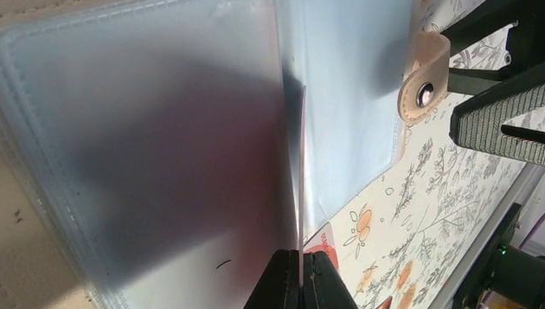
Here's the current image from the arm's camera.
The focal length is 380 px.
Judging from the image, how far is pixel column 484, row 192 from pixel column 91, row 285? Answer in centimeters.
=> 38.2 centimetres
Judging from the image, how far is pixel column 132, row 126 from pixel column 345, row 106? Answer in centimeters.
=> 7.7 centimetres
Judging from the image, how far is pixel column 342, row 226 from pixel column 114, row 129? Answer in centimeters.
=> 12.7 centimetres
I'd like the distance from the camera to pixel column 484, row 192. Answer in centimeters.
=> 37.0 centimetres
